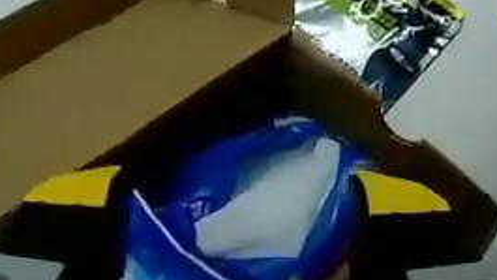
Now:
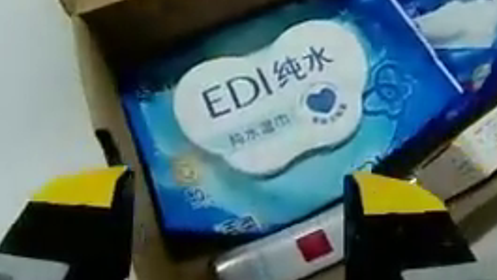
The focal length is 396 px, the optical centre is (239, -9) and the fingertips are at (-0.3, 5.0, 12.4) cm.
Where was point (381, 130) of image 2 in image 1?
out of view
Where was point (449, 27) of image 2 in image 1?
[243, 232]
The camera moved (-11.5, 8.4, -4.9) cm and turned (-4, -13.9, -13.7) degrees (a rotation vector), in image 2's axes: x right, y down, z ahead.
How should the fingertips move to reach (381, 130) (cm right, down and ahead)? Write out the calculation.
In image 1: out of view, so can't triangulate
Estimated depth ~ 19.1 cm
Right of the camera ~ 7.5 cm
Down from the camera ~ 7.4 cm
Offset = (right, down, depth) - fingertips = (7.5, 7.4, 19.1) - (-0.3, 5.0, 12.4) = (7.8, 2.4, 6.7) cm
Is that point where the fingertips would close? no
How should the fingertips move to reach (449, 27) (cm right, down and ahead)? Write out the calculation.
In image 1: (243, 232)
Lens distortion: too large to triangulate
Estimated depth ~ 22.0 cm
Right of the camera ~ 13.0 cm
Down from the camera ~ 2.2 cm
Offset = (right, down, depth) - fingertips = (13.0, 2.2, 22.0) - (-0.3, 5.0, 12.4) = (13.3, -2.8, 9.6) cm
Is that point where the fingertips would close? no
